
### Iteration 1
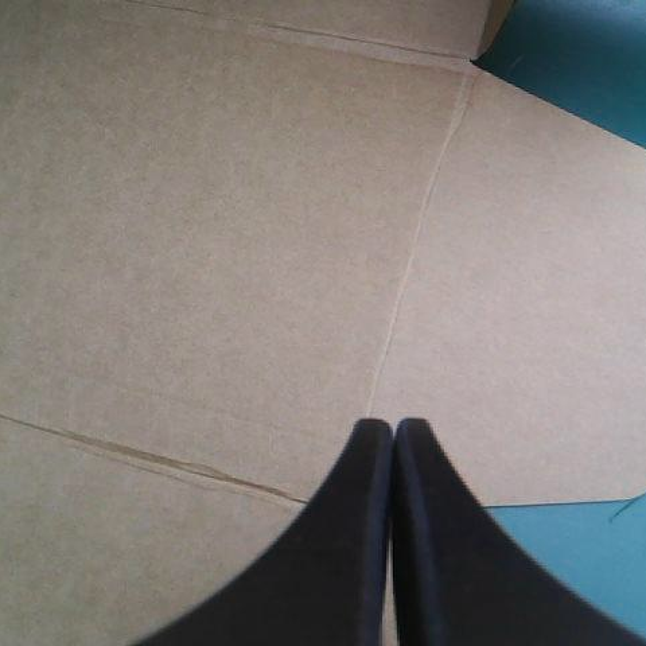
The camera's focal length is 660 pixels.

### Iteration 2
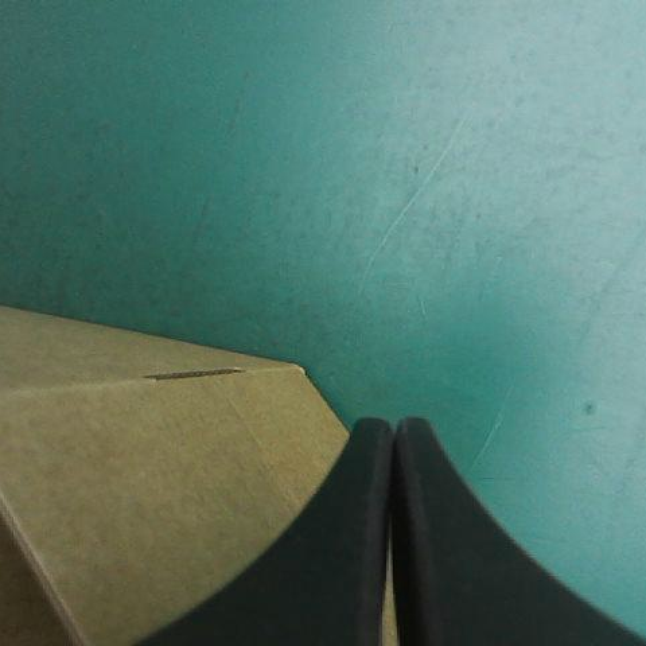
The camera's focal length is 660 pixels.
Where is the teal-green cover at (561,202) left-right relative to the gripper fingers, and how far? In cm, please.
right: 6.7
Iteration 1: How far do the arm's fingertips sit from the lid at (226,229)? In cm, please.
16.5
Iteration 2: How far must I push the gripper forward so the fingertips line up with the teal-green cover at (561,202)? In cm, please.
15.1
